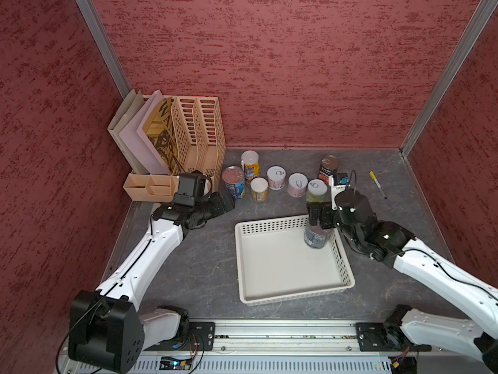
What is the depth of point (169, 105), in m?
1.013
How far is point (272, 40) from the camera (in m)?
0.879
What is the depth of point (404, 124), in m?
1.170
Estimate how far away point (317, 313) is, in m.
0.798
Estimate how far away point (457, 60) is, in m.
0.918
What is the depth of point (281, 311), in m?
0.803
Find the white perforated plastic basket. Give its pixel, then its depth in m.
(276, 262), 0.901 m
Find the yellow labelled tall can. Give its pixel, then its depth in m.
(249, 159), 1.013 m
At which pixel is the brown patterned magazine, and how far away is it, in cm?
(159, 128), 98.4 cm
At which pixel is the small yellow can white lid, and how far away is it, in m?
(259, 186), 1.013 m
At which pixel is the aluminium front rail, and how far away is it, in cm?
(229, 337), 76.8 cm
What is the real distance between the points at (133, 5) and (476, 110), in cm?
112.5
